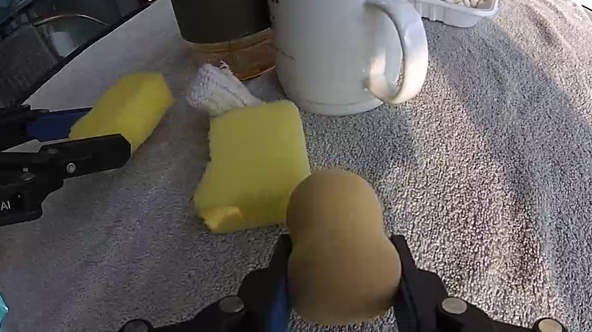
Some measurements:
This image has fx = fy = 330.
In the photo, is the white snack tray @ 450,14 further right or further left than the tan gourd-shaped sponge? right
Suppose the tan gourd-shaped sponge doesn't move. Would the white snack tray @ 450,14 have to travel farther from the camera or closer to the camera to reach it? closer
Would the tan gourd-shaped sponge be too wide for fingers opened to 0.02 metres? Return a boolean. True
